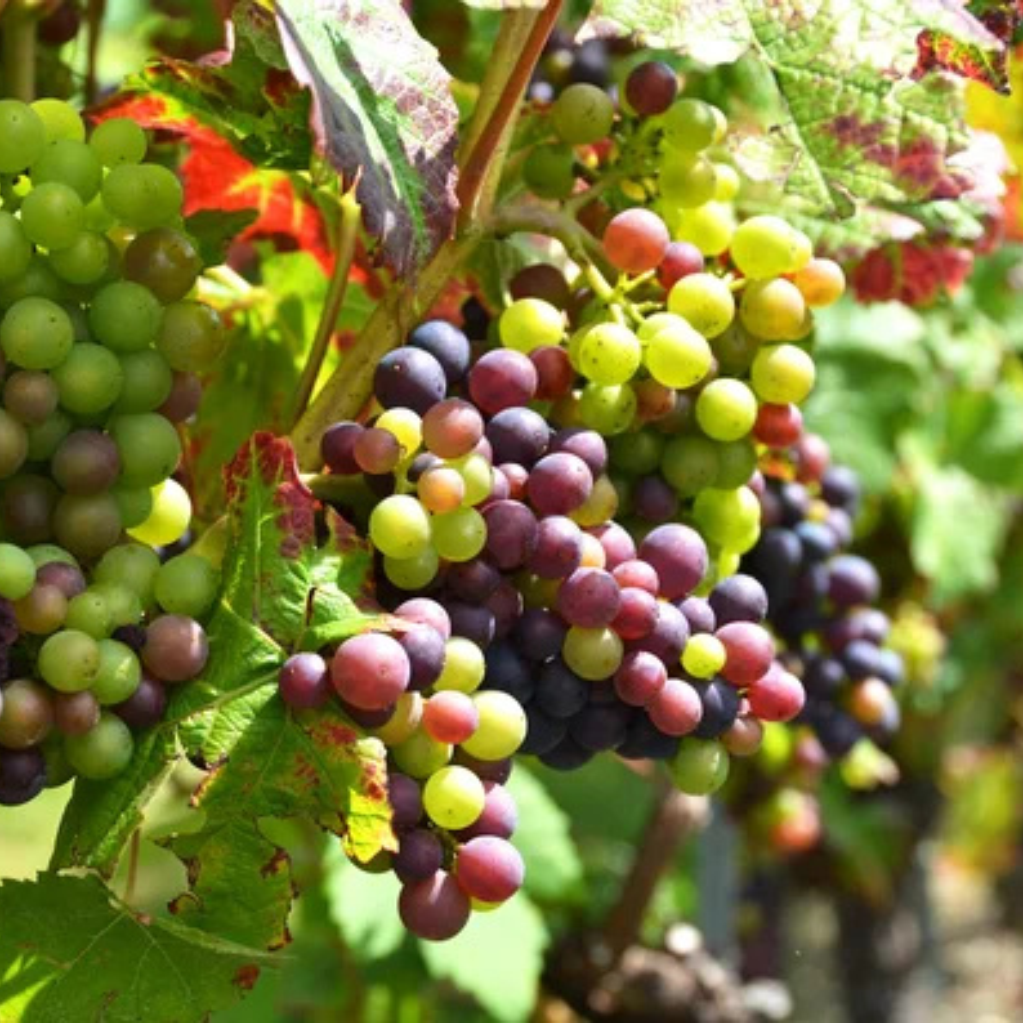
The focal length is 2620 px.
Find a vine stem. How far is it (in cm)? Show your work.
Pixel: (333, 300)
Opposite edges: (297, 413), (351, 194)
Apparent span = √((351 − 297)² + (413 − 194)²) = 226 px
True span ≈ 5.3 cm
Distance from the camera = focal length × true span ÷ apparent span = 2620 × 5.3 ÷ 226 = 61.4 cm
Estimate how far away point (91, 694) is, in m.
0.50
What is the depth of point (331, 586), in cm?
53.1
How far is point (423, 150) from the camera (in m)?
0.53
